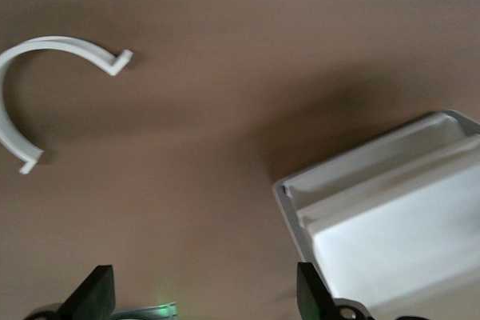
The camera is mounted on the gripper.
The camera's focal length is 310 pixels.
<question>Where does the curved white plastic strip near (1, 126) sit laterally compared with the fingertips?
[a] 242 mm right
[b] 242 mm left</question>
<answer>[b]</answer>
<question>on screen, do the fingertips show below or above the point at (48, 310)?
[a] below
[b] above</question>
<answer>[b]</answer>
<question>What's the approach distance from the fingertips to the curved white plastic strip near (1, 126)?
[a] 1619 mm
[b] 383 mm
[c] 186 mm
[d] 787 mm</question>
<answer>[c]</answer>
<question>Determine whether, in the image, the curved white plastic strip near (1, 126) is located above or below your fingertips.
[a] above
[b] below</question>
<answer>[a]</answer>
